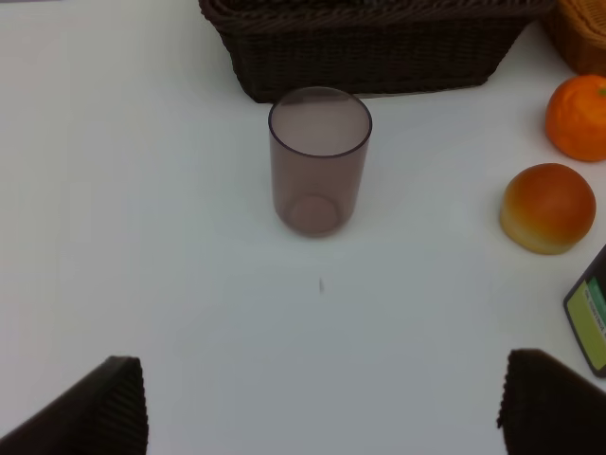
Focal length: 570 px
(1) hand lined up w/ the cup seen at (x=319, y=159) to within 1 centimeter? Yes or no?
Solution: no
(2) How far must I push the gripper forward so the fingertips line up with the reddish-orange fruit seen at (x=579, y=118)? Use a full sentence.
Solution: The gripper's remaining advance to be level with the reddish-orange fruit seen at (x=579, y=118) is 36.5 centimeters.
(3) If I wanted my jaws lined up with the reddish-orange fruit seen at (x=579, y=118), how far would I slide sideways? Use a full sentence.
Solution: To line the gripper up with the reddish-orange fruit seen at (x=579, y=118), it needs to move 21.8 centimeters to the right.
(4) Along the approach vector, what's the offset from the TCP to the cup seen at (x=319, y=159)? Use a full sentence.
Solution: Counting only the direction the gripper points, the cup seen at (x=319, y=159) is ahead of the jaw tips by 23.9 centimeters.
